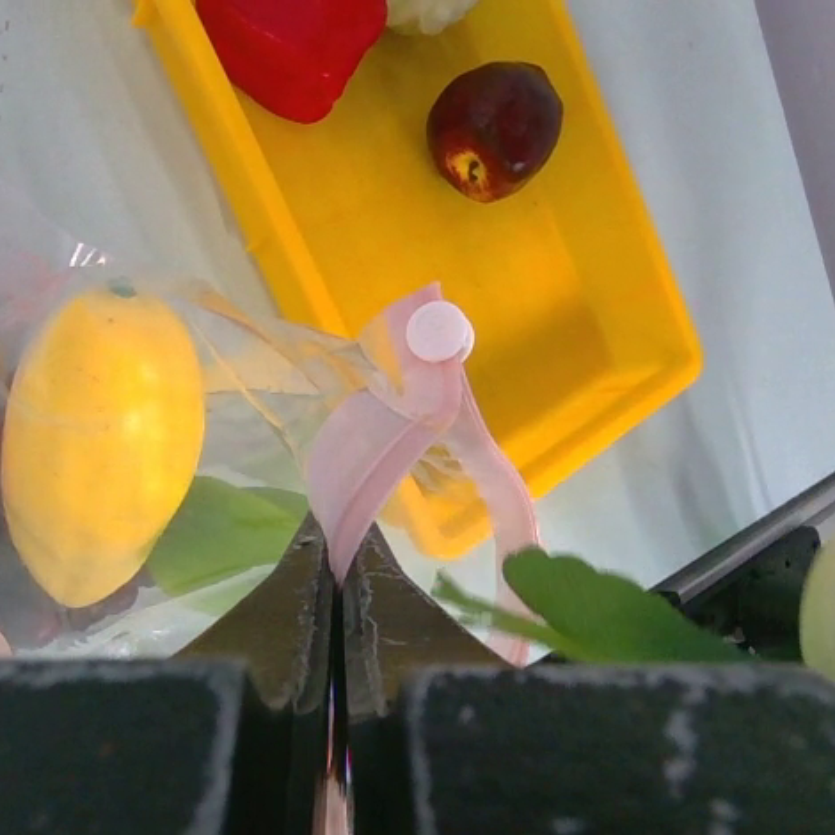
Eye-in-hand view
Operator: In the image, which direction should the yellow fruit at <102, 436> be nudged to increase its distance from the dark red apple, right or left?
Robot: left
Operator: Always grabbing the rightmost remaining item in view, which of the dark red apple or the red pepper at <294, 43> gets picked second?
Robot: the red pepper
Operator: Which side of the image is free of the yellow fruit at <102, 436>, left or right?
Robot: right
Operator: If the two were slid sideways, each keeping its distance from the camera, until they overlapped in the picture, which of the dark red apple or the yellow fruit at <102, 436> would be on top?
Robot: the yellow fruit
